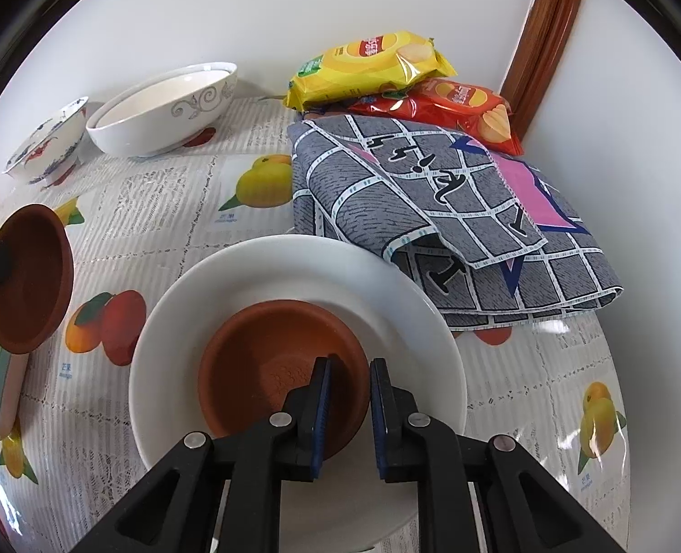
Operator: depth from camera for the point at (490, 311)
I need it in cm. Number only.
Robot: 15.7
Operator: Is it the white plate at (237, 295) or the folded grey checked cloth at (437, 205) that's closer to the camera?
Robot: white plate
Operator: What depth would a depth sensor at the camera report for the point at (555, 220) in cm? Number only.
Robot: 19.2
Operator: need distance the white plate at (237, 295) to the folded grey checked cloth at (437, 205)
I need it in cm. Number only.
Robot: 14.1
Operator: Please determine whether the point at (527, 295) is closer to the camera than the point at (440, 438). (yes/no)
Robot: no
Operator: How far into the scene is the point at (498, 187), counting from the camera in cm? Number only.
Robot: 20.1
